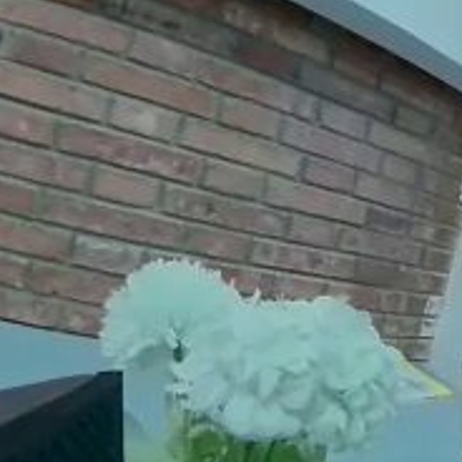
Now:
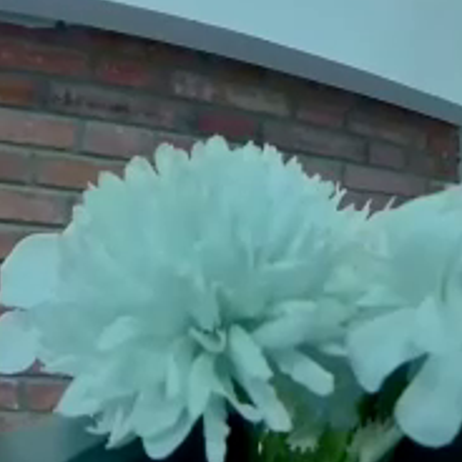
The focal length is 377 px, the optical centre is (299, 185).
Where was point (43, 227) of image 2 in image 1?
[81, 120]
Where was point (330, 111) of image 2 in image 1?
[366, 67]
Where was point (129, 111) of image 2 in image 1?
[179, 29]
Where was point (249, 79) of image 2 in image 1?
[296, 21]
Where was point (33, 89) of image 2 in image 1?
out of view
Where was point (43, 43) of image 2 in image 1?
out of view
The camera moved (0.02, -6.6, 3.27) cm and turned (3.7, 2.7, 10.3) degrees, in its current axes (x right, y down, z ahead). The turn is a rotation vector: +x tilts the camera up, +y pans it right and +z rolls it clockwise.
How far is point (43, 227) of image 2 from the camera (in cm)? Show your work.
In image 1: (81, 120)
Lens distortion: too large to triangulate
Depth ≈ 51.1 cm
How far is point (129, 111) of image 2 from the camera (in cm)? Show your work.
In image 1: (179, 29)
Lens distortion: too large to triangulate
Depth ≈ 58.3 cm
